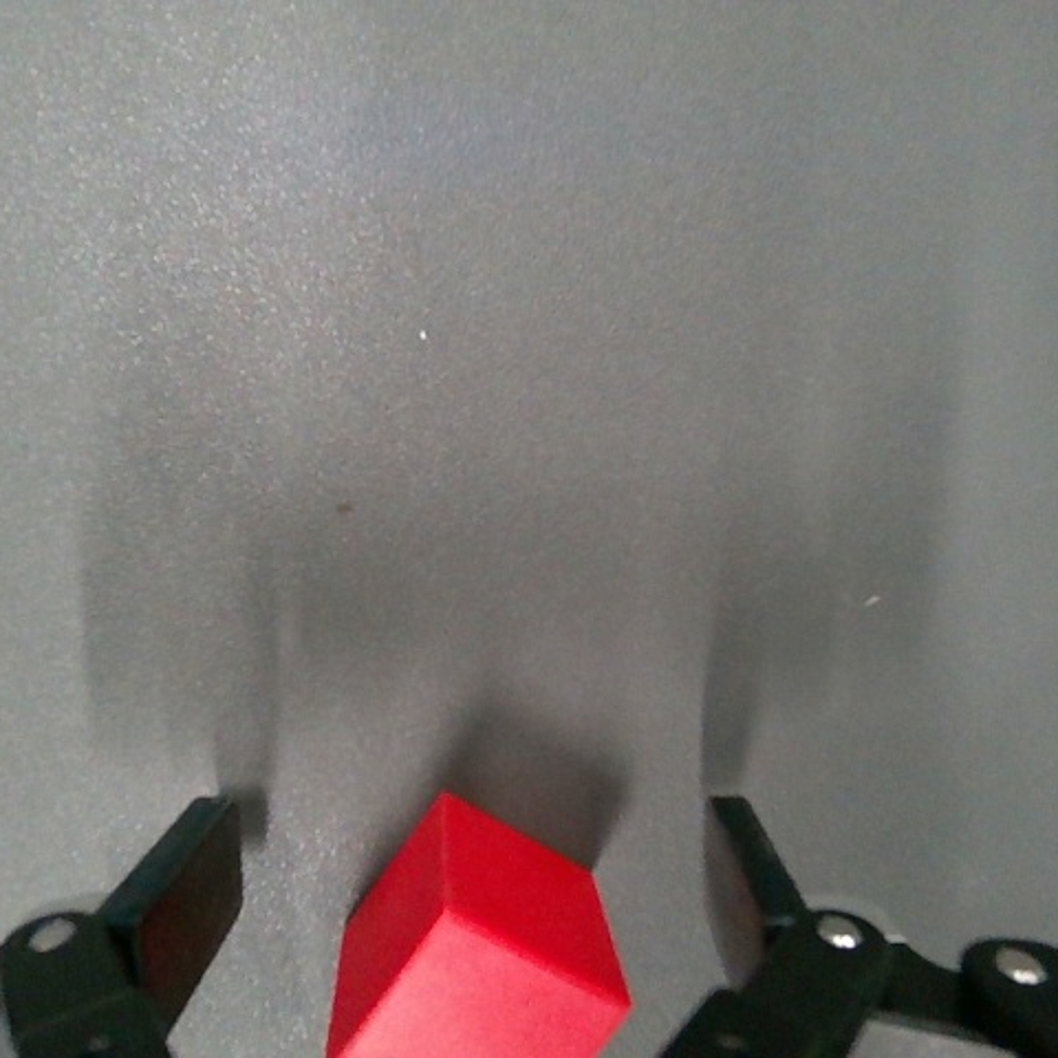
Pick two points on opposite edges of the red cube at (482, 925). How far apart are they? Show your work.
Real size ≈ 4.6 cm
Edge pixels: (349, 925), (607, 925)
Apparent size = 607 - 349 = 258 px
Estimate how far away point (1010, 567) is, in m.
0.164
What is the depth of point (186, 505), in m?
0.149
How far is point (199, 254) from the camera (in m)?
0.145
